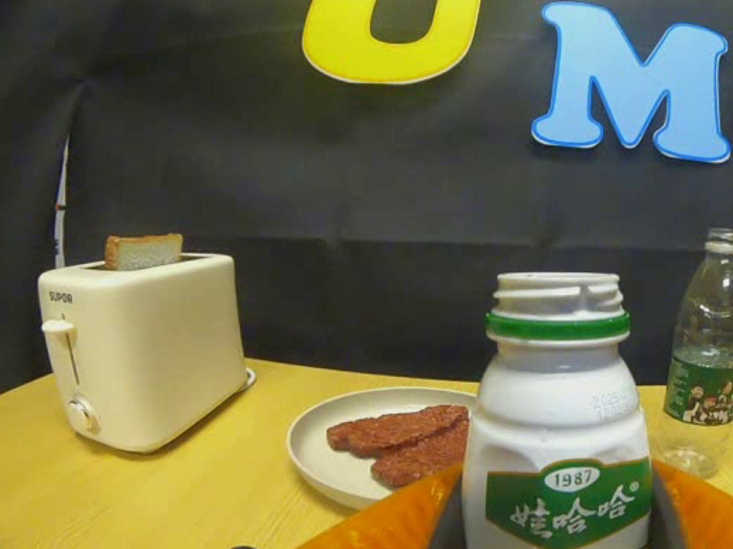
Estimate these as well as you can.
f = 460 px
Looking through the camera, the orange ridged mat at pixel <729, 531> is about 6.5 cm away.
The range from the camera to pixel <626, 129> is 62.6 cm.
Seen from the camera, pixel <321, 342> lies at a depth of 74.1 cm.
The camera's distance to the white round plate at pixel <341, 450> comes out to 31.7 cm.
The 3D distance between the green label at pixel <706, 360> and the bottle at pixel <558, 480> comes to 23.0 cm.
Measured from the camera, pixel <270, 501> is 27.2 cm away.
